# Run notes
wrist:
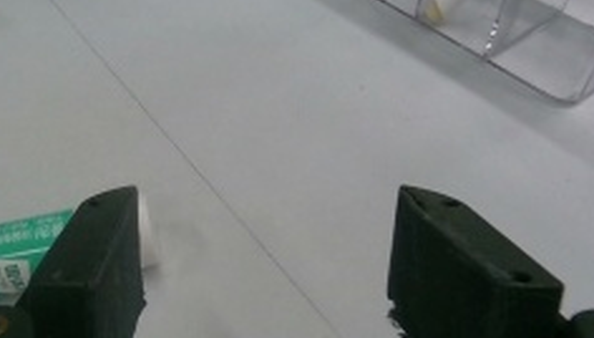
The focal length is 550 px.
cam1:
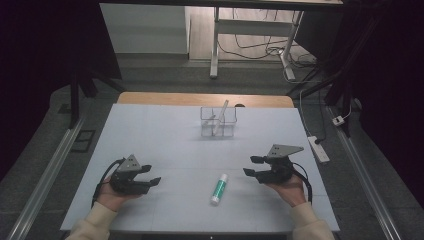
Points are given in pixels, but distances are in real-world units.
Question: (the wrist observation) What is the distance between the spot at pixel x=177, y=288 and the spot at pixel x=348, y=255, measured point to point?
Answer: 6.2 centimeters

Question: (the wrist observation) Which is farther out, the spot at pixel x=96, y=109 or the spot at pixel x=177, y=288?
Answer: the spot at pixel x=96, y=109

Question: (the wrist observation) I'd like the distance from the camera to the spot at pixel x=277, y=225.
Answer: 20.6 centimeters

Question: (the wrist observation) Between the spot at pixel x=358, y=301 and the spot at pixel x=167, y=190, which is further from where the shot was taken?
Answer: the spot at pixel x=167, y=190

